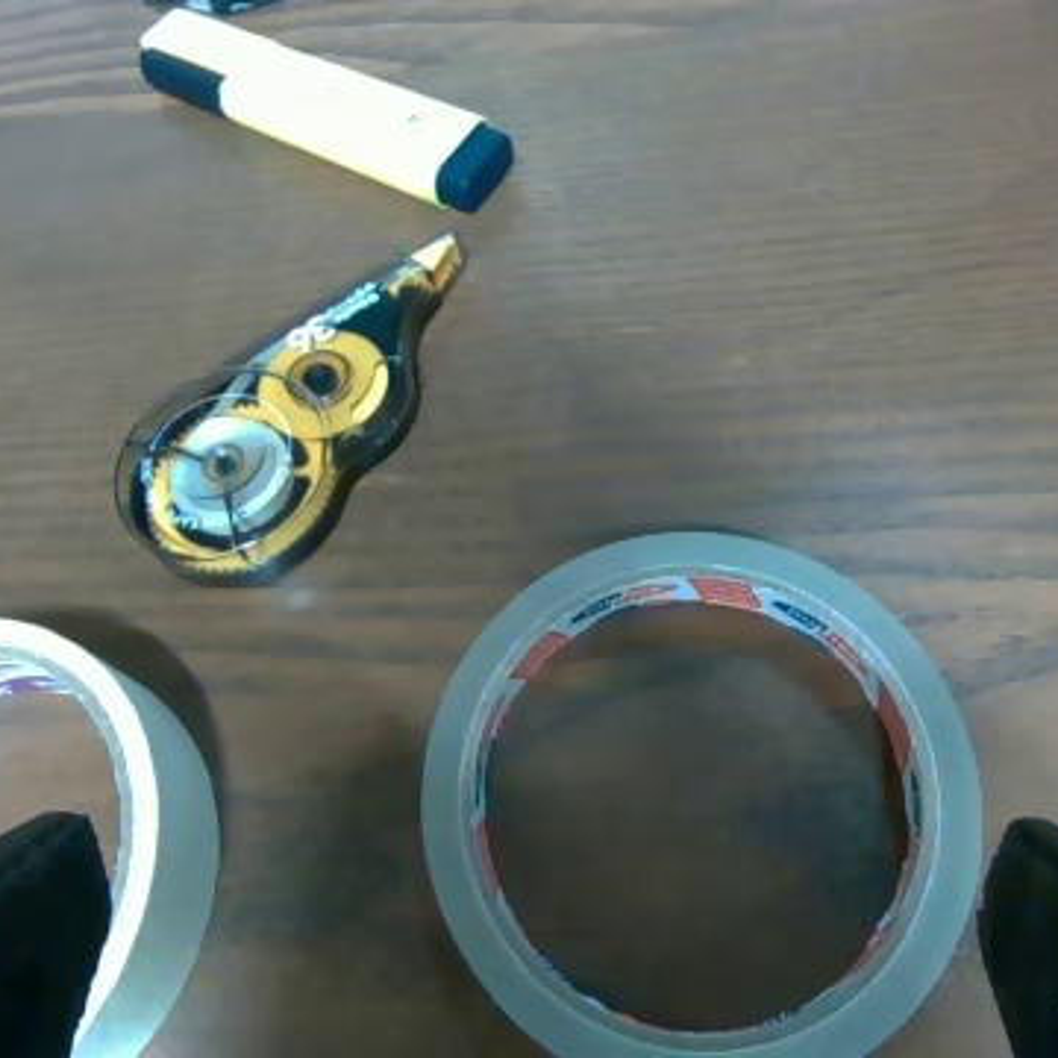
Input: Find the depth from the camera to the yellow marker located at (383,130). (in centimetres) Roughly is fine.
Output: It's roughly 24 cm from the lens.
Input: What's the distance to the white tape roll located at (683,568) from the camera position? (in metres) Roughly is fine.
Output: 0.18 m from the camera.
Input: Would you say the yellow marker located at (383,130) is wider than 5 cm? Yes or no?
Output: no
